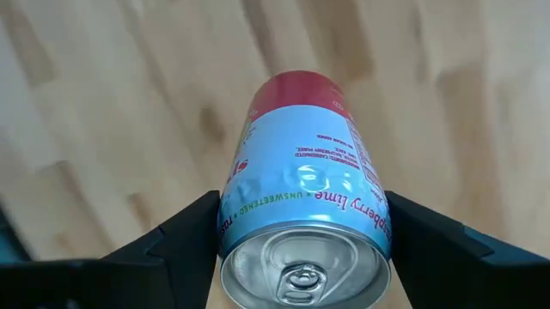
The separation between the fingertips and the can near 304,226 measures 3.3 cm.
